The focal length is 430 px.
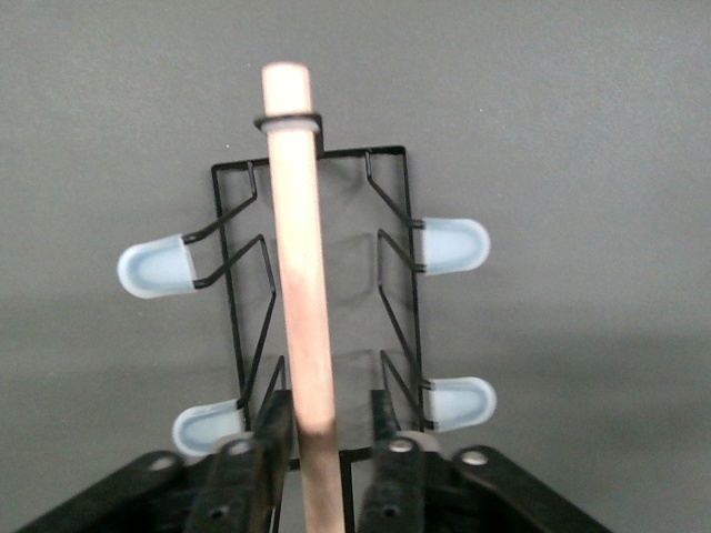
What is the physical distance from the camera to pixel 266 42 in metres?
0.282

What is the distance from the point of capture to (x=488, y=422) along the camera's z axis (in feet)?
1.113

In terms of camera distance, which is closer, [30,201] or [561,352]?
[30,201]

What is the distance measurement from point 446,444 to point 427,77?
275 millimetres

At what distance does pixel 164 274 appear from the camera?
163 mm

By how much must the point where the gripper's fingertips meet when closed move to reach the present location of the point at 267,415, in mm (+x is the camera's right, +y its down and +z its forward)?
(-20, -15, -23)

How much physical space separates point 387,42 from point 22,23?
23.0 cm

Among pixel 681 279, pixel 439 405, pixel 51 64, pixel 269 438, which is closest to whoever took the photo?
pixel 269 438

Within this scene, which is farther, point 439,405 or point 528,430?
point 528,430

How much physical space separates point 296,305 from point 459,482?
2.68 inches

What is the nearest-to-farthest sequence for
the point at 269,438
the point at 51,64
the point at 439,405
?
the point at 269,438, the point at 439,405, the point at 51,64

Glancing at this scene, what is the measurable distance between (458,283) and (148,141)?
237 millimetres

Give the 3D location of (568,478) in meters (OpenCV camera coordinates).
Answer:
(0.173, 0.171, 0.354)

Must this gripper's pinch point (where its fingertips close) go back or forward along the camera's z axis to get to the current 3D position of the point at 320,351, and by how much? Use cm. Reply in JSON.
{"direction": "back", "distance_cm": 2.5}

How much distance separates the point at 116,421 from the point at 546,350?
32.9 centimetres

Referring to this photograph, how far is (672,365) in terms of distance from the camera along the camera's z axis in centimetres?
34.5

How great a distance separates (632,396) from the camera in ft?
1.137

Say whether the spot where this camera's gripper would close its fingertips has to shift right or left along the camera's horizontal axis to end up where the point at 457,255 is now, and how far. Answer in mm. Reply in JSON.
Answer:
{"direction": "right", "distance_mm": 47}

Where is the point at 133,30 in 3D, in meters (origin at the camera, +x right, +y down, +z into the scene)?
(-0.145, -0.155, 0.274)

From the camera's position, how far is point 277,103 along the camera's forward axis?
0.127 m

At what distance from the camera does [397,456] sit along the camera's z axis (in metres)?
0.114

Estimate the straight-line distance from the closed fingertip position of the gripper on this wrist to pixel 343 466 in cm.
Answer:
19.2

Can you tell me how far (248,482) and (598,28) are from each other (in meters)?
0.353

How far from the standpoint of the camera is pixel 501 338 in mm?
329

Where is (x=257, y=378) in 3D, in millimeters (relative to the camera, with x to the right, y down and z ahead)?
(-76, 79, 319)

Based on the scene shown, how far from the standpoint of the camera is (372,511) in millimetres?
86
